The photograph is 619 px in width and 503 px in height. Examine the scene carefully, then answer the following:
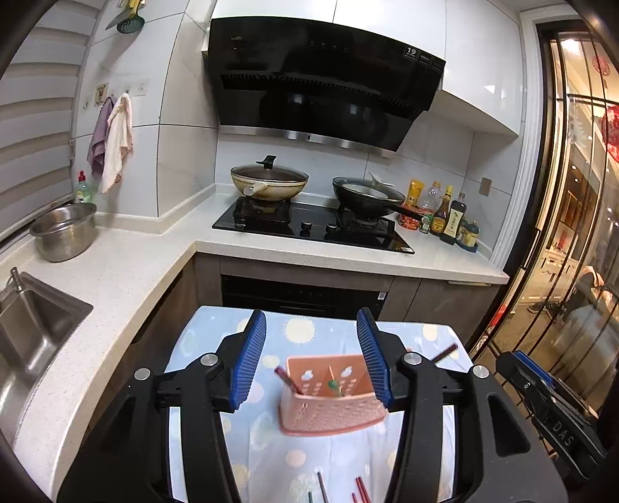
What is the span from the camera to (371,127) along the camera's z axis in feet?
3.196

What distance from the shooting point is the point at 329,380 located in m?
0.296

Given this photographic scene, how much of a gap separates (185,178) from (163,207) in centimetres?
18.5

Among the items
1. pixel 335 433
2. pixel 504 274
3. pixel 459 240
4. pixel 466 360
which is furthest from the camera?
pixel 459 240

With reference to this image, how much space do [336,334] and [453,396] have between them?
448 millimetres

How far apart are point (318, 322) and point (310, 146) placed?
91.7cm

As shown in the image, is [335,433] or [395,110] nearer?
[335,433]

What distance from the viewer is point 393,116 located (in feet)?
2.957

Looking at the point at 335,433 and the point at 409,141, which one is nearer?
the point at 335,433

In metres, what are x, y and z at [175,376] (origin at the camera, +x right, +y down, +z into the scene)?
(-0.051, 0.048, 0.071)

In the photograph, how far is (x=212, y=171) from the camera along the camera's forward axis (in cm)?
111.2

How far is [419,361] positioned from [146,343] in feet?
1.808

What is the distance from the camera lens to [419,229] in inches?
45.59

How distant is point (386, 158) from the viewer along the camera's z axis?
1157mm

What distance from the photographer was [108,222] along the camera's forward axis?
62.7 cm

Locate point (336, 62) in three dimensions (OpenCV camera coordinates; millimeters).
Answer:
(91, -668, 648)

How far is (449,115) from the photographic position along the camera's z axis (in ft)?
3.183

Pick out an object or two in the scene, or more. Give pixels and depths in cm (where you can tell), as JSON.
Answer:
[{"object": "pink utensil basket", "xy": [329, 410], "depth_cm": 24.9}, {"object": "green chopstick", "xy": [333, 385], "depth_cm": 30.2}, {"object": "dark red chopstick", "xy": [286, 379]}, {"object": "small table", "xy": [437, 337], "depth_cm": 53.2}, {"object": "kitchen counter", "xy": [116, 271], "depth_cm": 45.5}, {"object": "hob", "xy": [313, 228], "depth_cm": 90.4}]
